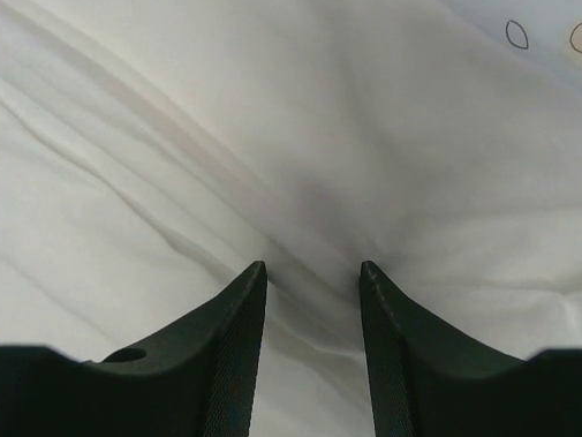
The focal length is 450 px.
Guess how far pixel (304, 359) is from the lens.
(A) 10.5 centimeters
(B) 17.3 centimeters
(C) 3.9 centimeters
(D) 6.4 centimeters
(B) 17.3 centimeters
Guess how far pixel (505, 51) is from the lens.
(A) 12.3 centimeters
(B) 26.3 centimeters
(A) 12.3 centimeters
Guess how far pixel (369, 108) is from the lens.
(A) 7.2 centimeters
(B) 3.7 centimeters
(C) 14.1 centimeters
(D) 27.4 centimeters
(C) 14.1 centimeters
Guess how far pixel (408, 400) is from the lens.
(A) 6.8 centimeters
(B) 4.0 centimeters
(A) 6.8 centimeters
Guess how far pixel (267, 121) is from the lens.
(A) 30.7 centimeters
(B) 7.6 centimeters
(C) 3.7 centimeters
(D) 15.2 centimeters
(D) 15.2 centimeters
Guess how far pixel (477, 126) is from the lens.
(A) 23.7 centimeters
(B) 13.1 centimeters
(B) 13.1 centimeters
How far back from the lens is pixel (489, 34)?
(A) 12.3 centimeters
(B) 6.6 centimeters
(A) 12.3 centimeters
